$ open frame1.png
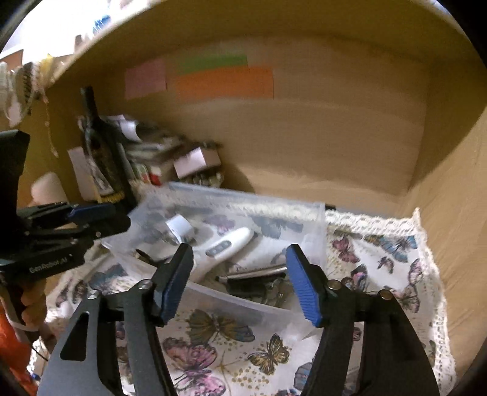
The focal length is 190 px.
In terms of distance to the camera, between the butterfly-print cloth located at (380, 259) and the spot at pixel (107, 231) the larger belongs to the butterfly-print cloth located at (380, 259).
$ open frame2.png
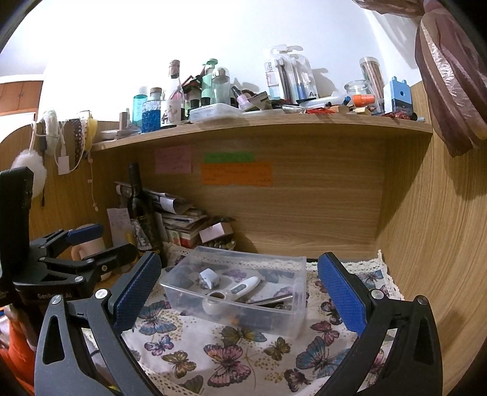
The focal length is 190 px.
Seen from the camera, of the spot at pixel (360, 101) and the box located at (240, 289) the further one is the box located at (240, 289).
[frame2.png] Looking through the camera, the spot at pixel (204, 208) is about 22.6 inches away.
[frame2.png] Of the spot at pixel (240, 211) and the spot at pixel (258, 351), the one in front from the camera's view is the spot at pixel (258, 351).
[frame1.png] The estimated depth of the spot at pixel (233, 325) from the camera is 7.1 inches.
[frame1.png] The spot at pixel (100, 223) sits 5.2 inches from the camera.
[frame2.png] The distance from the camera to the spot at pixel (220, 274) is 17.5 inches.
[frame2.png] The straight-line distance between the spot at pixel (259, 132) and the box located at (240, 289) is 12.7 inches.
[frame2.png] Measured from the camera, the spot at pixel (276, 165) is 18.8 inches away.
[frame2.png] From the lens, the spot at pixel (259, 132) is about 14.2 inches away.
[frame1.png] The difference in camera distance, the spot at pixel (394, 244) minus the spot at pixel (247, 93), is -2.9 inches.
